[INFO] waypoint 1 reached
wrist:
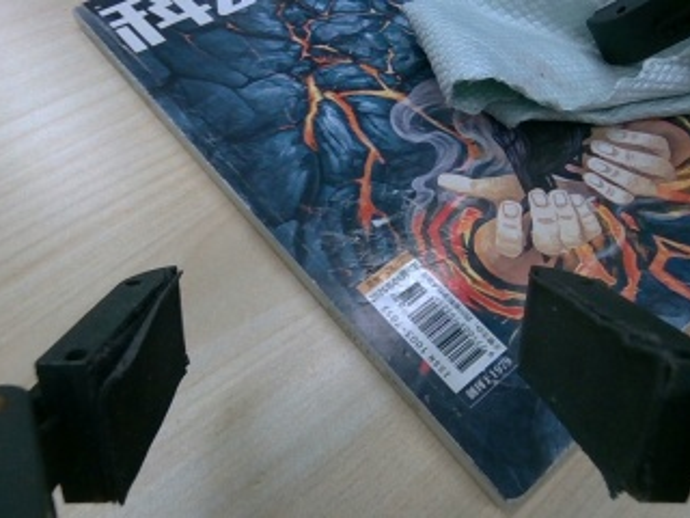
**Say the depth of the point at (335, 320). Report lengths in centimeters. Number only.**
14.0

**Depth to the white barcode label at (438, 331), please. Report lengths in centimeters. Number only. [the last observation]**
13.0

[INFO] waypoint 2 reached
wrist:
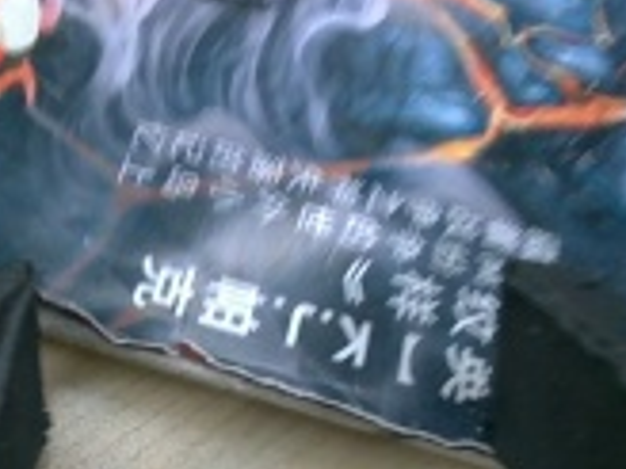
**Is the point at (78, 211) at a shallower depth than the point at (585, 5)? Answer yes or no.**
yes

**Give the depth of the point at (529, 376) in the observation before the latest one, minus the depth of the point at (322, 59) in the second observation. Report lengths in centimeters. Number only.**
-3.3

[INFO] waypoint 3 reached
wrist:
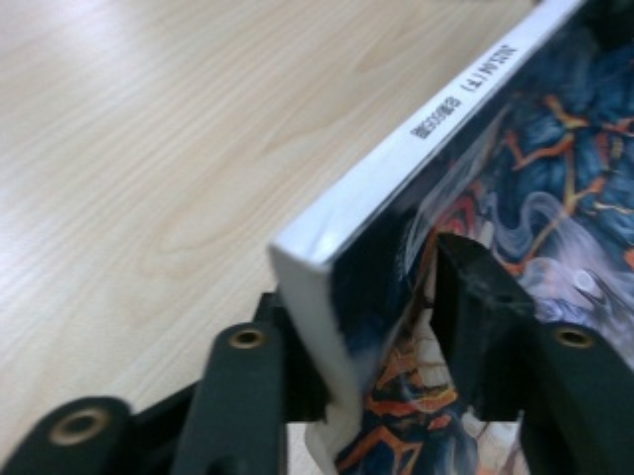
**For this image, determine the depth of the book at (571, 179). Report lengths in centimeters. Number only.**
17.5

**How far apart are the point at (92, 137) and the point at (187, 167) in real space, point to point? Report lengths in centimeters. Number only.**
6.3

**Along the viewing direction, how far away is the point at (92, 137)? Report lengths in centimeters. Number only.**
23.8

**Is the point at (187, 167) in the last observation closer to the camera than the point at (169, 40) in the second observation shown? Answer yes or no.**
no

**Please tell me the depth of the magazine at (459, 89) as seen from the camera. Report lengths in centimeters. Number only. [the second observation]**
13.2

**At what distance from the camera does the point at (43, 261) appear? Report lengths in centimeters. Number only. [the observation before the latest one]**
9.7

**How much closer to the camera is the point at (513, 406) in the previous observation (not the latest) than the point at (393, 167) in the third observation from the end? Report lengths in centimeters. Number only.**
6.7

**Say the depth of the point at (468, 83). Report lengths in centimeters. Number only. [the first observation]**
17.3

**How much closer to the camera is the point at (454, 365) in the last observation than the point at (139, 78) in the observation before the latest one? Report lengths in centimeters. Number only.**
3.0

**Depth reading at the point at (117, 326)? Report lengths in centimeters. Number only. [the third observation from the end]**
7.0

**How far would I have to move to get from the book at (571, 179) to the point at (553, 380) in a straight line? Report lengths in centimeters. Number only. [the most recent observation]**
14.4

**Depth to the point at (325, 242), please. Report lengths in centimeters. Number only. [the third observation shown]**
6.6

